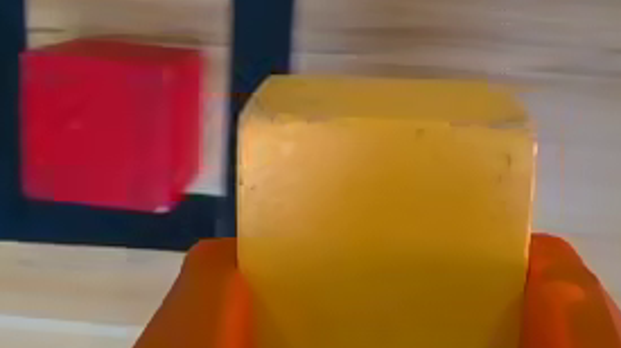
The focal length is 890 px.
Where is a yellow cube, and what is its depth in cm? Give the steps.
Position in the image: (385, 190)
Endpoints: (238, 225), (529, 235)
Apparent size = sqrt((529 - 238)^2 + (235 - 225)^2) = 291 px
Physical size ≈ 4.2 cm
Distance from the camera = focal length * physical size / apparent size = 890 * 4.2 / 291 = 12.8 cm
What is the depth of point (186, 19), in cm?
26.7
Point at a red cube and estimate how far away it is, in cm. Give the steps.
Position in the image: (109, 109)
Endpoints: (21, 121), (199, 128)
Apparent size = sqrt((199 - 21)^2 + (128 - 121)^2) = 178 px
Physical size ≈ 4.9 cm
Distance from the camera = focal length * physical size / apparent size = 890 * 4.9 / 178 = 24.5 cm
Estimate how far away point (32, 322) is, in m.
0.30
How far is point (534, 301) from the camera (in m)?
0.13
